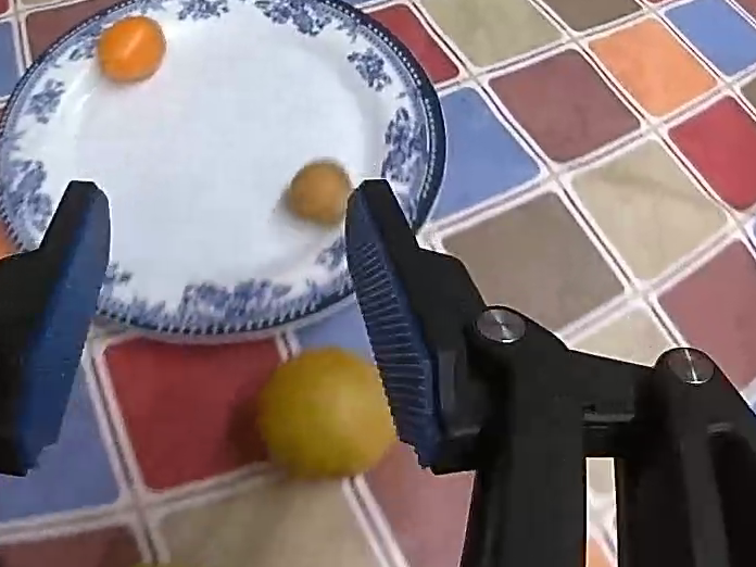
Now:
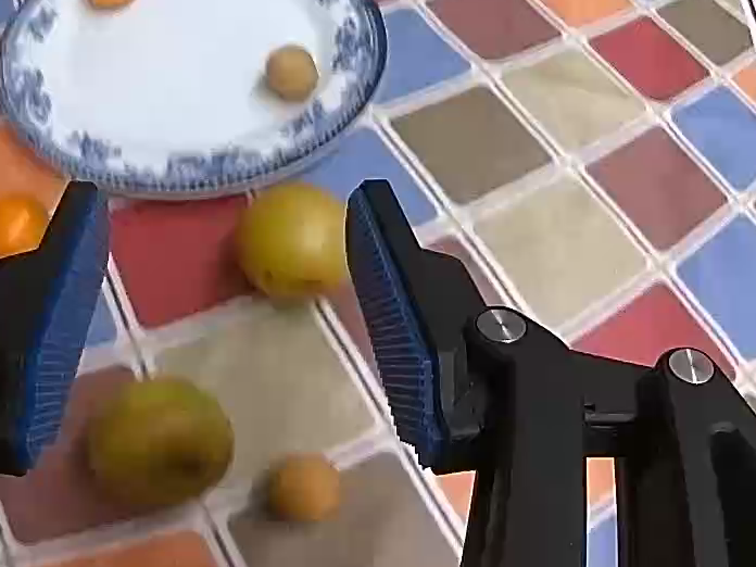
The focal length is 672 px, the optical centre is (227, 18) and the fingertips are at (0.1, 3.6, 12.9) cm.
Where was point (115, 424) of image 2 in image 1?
out of view
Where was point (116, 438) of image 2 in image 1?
out of view
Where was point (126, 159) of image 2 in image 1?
[135, 287]
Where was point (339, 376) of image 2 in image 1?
[361, 553]
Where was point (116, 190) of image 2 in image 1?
[122, 326]
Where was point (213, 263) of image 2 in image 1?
[230, 424]
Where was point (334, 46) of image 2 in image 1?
[383, 146]
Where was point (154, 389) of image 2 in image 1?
out of view
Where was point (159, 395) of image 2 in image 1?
out of view
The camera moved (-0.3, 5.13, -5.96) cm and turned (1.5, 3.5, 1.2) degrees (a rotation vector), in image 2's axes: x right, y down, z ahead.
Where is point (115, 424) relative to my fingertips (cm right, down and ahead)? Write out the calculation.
Same point in image 1: out of view, so can't triangulate
Depth by eye ≈ 18.5 cm
Right of the camera ≈ -3.6 cm
Down from the camera ≈ 13.0 cm
From the fingertips = (right, down, depth) - fingertips = (-3.6, 13.0, 18.5) - (0.1, 3.6, 12.9) = (-3.7, 9.4, 5.6) cm
Between the fingers? no
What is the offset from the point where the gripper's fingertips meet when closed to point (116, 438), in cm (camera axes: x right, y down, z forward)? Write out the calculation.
Same point in image 1: out of view, so can't triangulate
Depth by eye ≈ 18.2 cm
Right of the camera ≈ -3.5 cm
Down from the camera ≈ 13.4 cm
From the fingertips = (right, down, depth) - fingertips = (-3.5, 13.4, 18.2) - (0.1, 3.6, 12.9) = (-3.6, 9.8, 5.3) cm
Between the fingers? no
